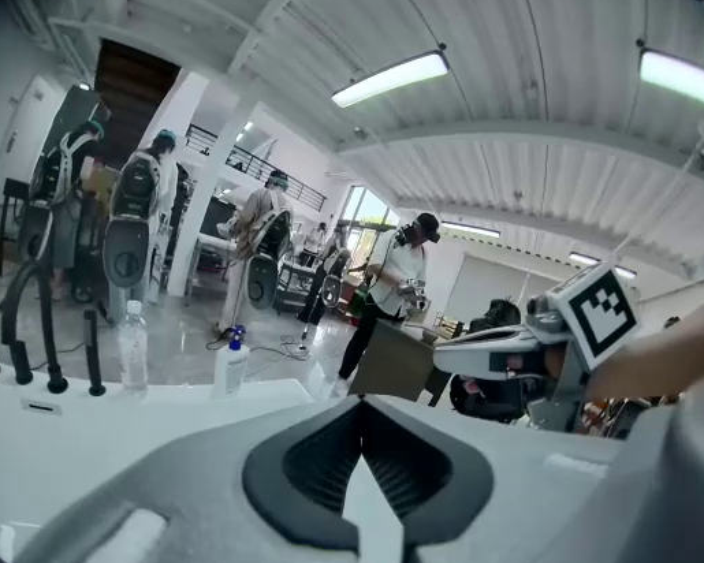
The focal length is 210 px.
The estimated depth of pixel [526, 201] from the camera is 2.33 m.
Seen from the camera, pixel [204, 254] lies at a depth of 2.43 m.
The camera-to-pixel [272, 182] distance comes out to 1.77 m.
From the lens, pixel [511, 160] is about 1.82 m away.
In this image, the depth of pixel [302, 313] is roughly 3.11 m.
